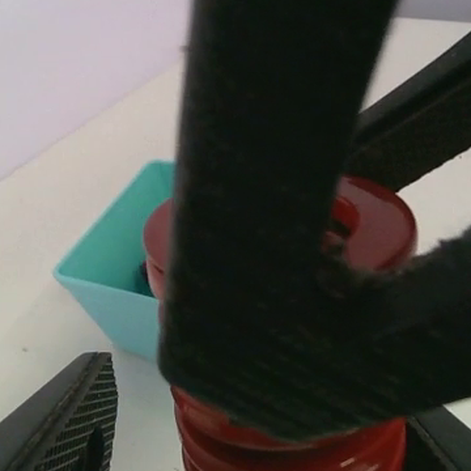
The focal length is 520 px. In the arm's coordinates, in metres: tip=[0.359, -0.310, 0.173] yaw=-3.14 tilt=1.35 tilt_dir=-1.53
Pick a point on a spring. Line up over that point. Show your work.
Spring: pixel (287, 466)
Spot straight below the gripper: below the picture
Offset right in the picture: about 0.010 m
Offset up in the picture: about -0.022 m, ignoring height (the point only appears above the landing spot because of the viewpoint)
Picture right, in the arm's axes = (cos(yaw), sin(yaw)) = (cos(-3.14), sin(-3.14)) = (-1.000, -0.002)
Picture up, in the arm's axes = (-sin(yaw), cos(yaw)) = (0.002, -1.000)
Move = offset right * picture right + offset up * picture up = 0.010 * (-1.000, -0.002) + (-0.022) * (0.002, -1.000) = (-0.010, 0.022) m
Target = tip + move = (0.359, -0.310) + (-0.010, 0.022) = (0.349, -0.288) m
Length of the move = sqrt((-0.010)^2 + 0.022^2) = 0.024 m
Lined up to begin with (within 0.02 m)? 0.024 >= 0.02, so no
